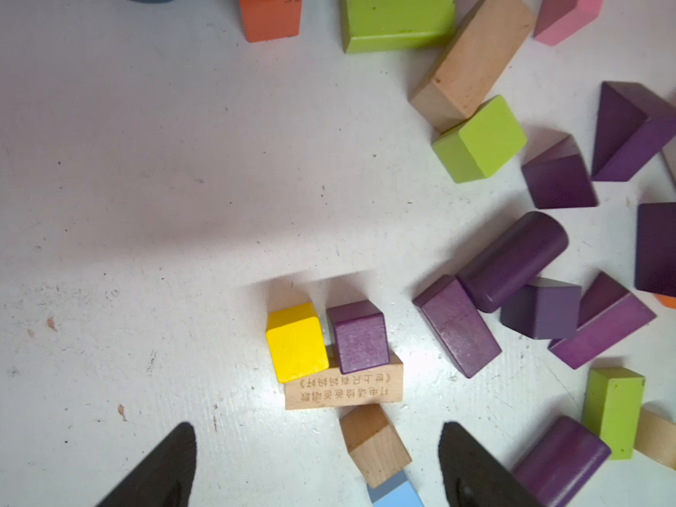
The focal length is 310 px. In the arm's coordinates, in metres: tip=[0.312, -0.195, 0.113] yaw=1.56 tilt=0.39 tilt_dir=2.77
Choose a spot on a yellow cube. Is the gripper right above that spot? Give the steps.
Yellow cube: pixel (295, 340)
Where the gripper would land: (298, 355)
Error right in the image ≈ -0.001 m
Error up in the image ≈ 0.007 m
Image right, in the arm's axes = (cos(yaw), sin(yaw)) = (cos(1.56), sin(1.56)) = (0.011, 1.000)
Image up, in the arm's axes = (-sin(yaw), cos(yaw)) = (-1.000, 0.011)
Move = error right × image right + error up × image up = -0.001 × (0.011, 1.000) + 0.007 × (-1.000, 0.011) = (-0.007, -0.001) m
Goal = tip + move = (0.312, -0.195) + (-0.007, -0.001) = (0.305, -0.196) m
Length of the move = √((-0.007)² + (-0.001)²) = 0.007 m
Lined up (within 0.02 m)? 0.007 < 0.02, so yes
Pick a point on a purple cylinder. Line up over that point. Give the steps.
Purple cylinder: pixel (532, 243)
Where the gripper would land: (298, 355)
Error right in the image ≈ 0.135 m
Error up in the image ≈ 0.053 m
Image right, in the arm's axes = (cos(yaw), sin(yaw)) = (cos(1.56), sin(1.56)) = (0.011, 1.000)
Image up, in the arm's axes = (-sin(yaw), cos(yaw)) = (-1.000, 0.011)
Move = error right × image right + error up × image up = 0.135 × (0.011, 1.000) + 0.053 × (-1.000, 0.011) = (-0.052, 0.136) m
Goal = tip + move = (0.312, -0.195) + (-0.052, 0.136) = (0.260, -0.059) m
Length of the move = √((-0.052)² + 0.136²) = 0.146 m
Lined up before moving (within 0.02 m)? 0.146 ≥ 0.02, so no
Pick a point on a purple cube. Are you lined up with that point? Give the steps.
Purple cube: pixel (444, 302)
Where the gripper would land: (298, 355)
Error right in the image ≈ 0.091 m
Error up in the image ≈ 0.021 m
Image right, in the arm's axes = (cos(yaw), sin(yaw)) = (cos(1.56), sin(1.56)) = (0.011, 1.000)
Image up, in the arm's axes = (-sin(yaw), cos(yaw)) = (-1.000, 0.011)
Move = error right × image right + error up × image up = 0.091 × (0.011, 1.000) + 0.021 × (-1.000, 0.011) = (-0.020, 0.091) m
Goal = tip + move = (0.312, -0.195) + (-0.020, 0.091) = (0.292, -0.104) m
Length of the move = √((-0.020)² + 0.091²) = 0.093 m
Lined up (within 0.02 m)? 0.093 ≥ 0.02, so no
